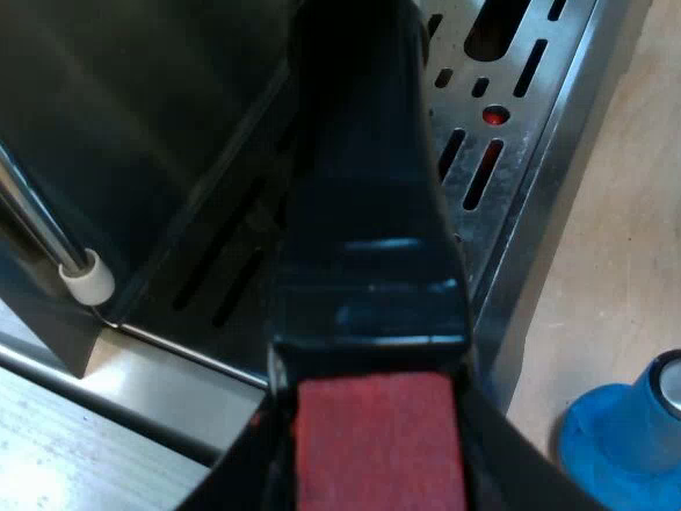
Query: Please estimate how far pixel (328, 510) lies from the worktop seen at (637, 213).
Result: 287 millimetres.
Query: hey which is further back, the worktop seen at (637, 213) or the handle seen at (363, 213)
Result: The worktop.
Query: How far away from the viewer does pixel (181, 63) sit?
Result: 241 millimetres.
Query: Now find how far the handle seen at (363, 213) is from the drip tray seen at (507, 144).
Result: 195 millimetres.
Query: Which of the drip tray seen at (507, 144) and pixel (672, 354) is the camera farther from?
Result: The drip tray seen at (507, 144).
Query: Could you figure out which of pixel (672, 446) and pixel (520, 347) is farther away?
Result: Pixel (520, 347).
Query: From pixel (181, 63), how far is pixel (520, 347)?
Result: 157 millimetres.
